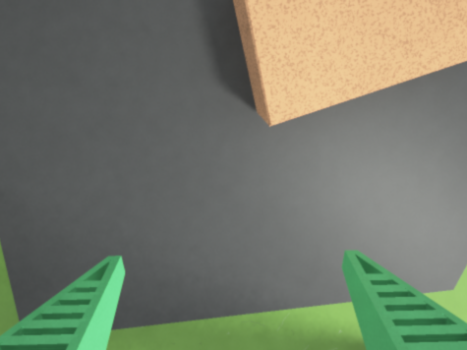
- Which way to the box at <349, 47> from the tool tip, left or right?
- The box at <349, 47>? right.
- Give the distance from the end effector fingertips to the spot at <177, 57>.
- The gap is 10.3cm.
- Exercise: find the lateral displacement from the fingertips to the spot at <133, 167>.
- 5.2cm left or so.
